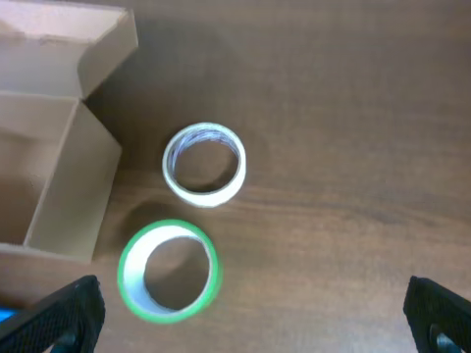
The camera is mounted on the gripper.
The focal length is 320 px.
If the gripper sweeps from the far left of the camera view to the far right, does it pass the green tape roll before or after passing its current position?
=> before
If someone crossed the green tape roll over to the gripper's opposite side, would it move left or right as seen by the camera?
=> right
